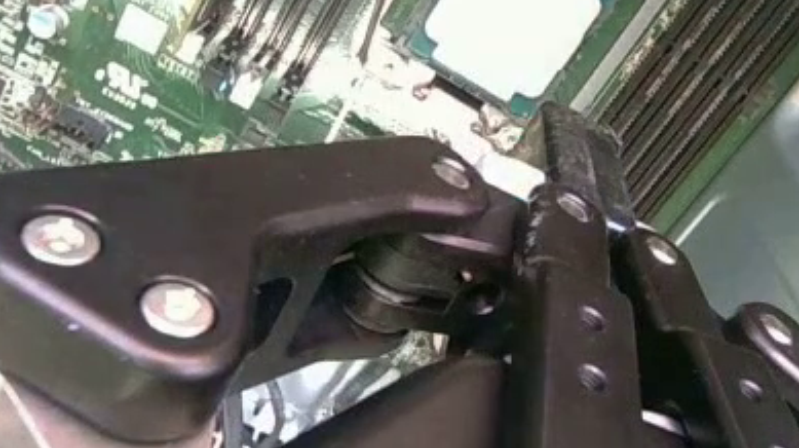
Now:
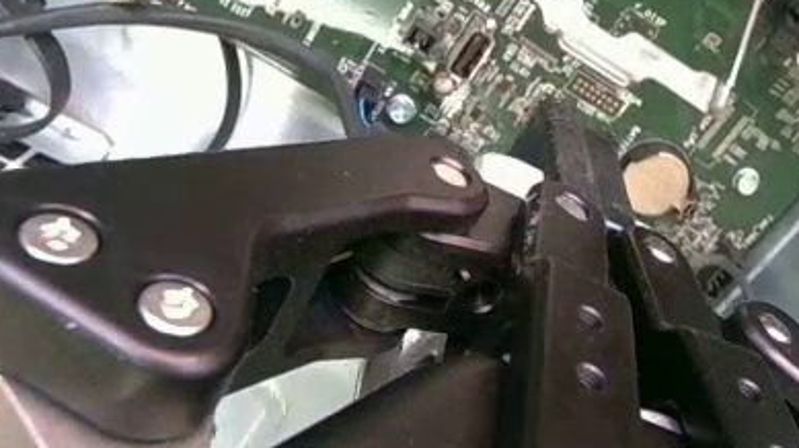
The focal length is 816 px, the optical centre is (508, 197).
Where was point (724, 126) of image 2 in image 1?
hidden
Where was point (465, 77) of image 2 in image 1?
hidden
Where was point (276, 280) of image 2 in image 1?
on the gripper
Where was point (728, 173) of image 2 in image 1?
hidden
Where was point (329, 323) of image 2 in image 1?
on the gripper
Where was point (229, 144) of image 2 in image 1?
hidden
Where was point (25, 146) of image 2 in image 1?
out of view
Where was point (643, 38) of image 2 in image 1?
hidden
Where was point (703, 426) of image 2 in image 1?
on the gripper
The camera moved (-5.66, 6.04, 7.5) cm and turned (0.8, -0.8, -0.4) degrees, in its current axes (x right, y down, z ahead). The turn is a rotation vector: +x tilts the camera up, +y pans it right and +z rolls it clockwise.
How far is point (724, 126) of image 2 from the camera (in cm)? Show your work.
In image 1: hidden, so can't triangulate
Depth ≈ 23.1 cm
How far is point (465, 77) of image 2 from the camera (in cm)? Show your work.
In image 1: hidden, so can't triangulate
Depth ≈ 20.9 cm
